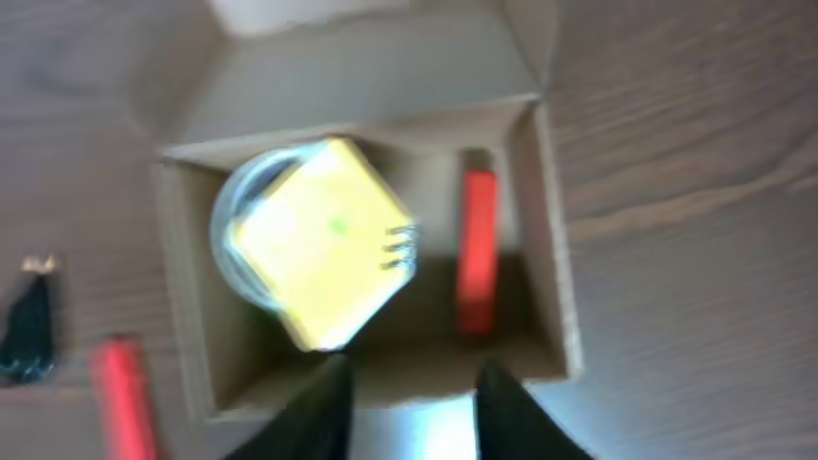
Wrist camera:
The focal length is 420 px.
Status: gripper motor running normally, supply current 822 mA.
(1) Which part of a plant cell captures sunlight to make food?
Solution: The chloroplast
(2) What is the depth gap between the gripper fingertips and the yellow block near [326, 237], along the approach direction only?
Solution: Roughly 0.118 m
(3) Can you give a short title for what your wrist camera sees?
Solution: Looking down into a box of small items
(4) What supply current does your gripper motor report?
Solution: My gripper motor reports a supply current of 822 mA.
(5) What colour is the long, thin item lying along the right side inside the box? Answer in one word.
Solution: Red
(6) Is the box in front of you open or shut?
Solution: Open
